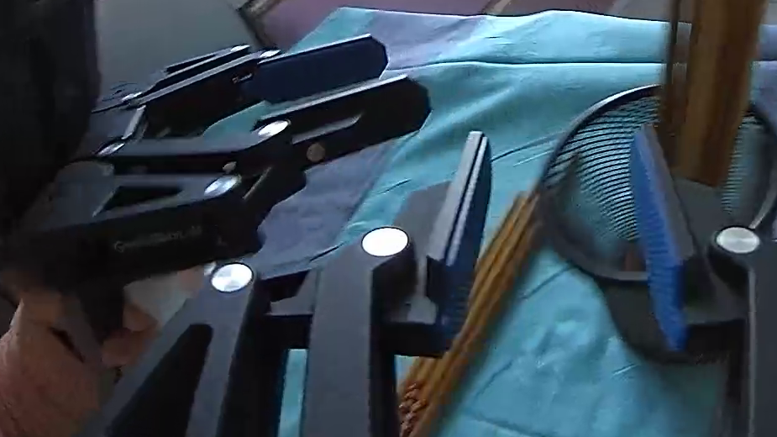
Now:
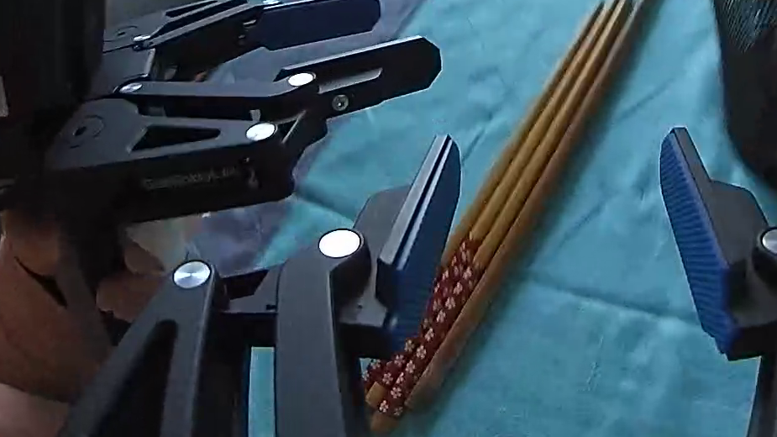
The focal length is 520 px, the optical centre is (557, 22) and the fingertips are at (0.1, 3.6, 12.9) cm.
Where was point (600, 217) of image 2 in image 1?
[509, 372]
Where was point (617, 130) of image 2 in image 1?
[526, 306]
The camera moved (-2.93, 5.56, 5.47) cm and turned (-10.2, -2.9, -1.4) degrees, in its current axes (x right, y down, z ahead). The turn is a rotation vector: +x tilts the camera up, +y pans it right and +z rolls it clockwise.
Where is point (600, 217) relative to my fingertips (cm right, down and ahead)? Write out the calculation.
In image 1: (509, 372)
Lens distortion: too large to triangulate
Depth by eye ~ 17.5 cm
Right of the camera ~ 1.5 cm
Down from the camera ~ 6.9 cm
From the fingertips = (right, down, depth) - fingertips = (1.5, 6.9, 17.5) - (0.1, 3.6, 12.9) = (1.4, 3.3, 4.6) cm
Between the fingers? no
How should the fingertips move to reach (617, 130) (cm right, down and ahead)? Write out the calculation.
In image 1: (526, 306)
Lens distortion: too large to triangulate
Depth by eye ~ 20.0 cm
Right of the camera ~ 2.4 cm
Down from the camera ~ 4.3 cm
From the fingertips = (right, down, depth) - fingertips = (2.4, 4.3, 20.0) - (0.1, 3.6, 12.9) = (2.3, 0.7, 7.1) cm
Between the fingers? no
